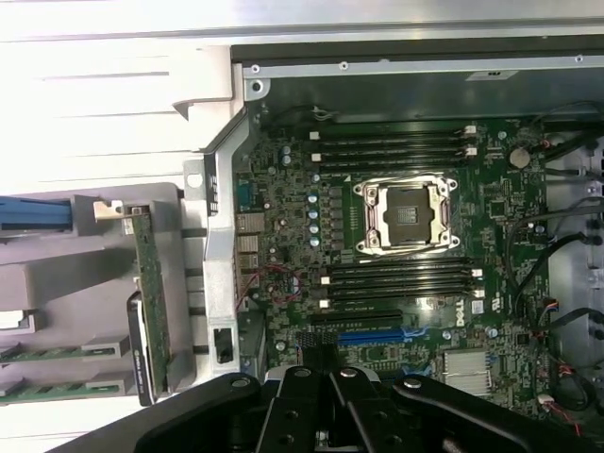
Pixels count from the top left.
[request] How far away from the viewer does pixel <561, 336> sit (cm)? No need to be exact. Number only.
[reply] 38
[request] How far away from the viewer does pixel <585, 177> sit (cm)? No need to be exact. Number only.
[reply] 38
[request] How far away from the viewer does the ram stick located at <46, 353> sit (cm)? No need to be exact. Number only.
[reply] 36
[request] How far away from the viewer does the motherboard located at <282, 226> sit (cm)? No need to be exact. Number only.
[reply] 36
